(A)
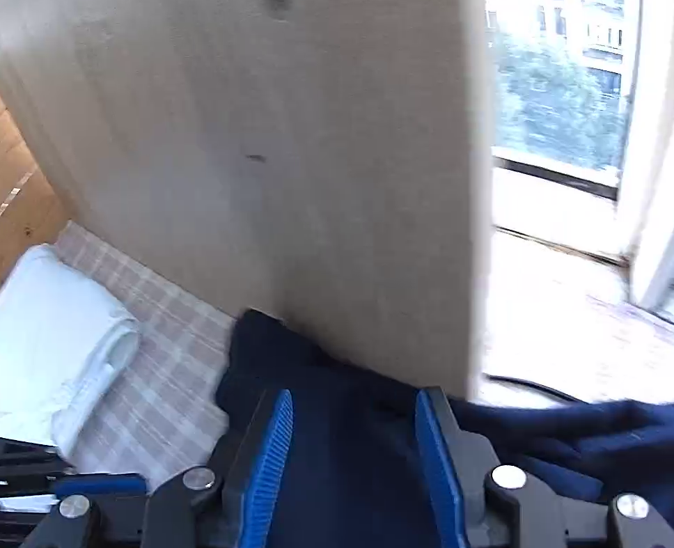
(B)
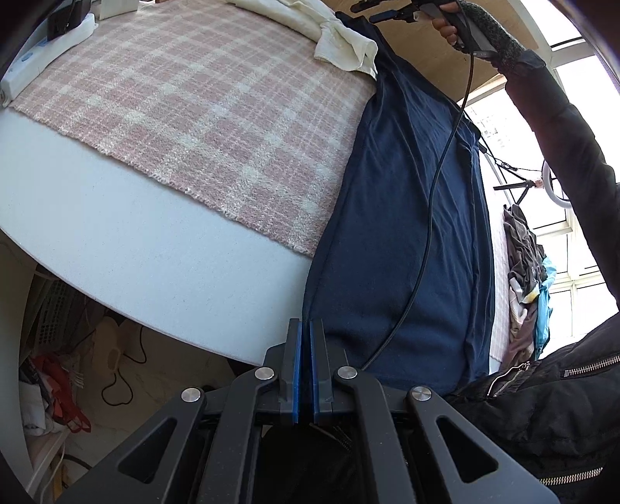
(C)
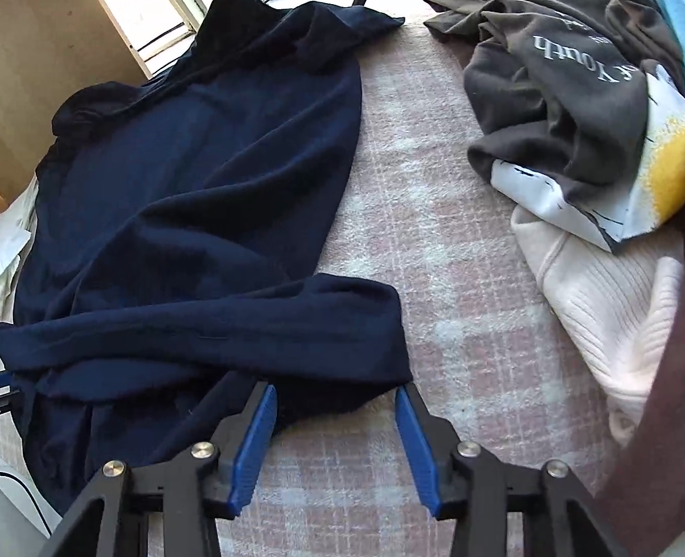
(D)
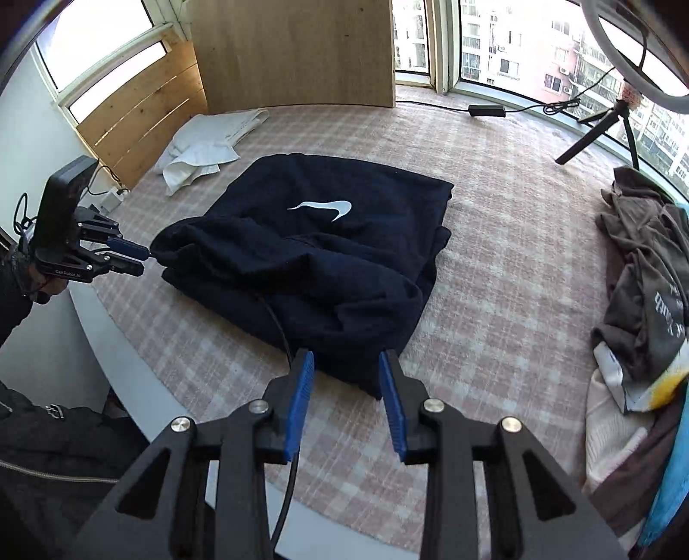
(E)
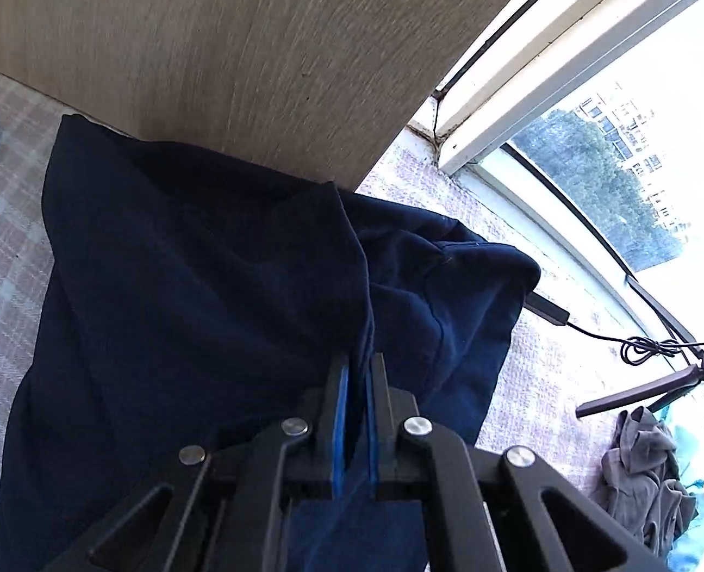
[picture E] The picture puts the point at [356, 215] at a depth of 17.9 cm.
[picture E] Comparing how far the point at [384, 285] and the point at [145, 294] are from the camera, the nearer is the point at [145, 294].
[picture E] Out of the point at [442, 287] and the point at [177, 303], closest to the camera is the point at [177, 303].
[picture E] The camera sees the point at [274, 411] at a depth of 14.0 cm.
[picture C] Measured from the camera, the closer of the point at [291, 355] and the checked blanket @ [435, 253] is the point at [291, 355].
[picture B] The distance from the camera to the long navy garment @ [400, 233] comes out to 19.6 cm.
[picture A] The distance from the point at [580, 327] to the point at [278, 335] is 16.6 cm.
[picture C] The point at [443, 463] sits 6.9 cm from the camera.
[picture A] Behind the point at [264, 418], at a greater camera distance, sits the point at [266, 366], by 12.7 cm.
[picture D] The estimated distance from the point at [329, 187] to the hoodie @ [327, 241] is 7.5 cm.
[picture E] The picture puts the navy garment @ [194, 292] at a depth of 14.1 cm.
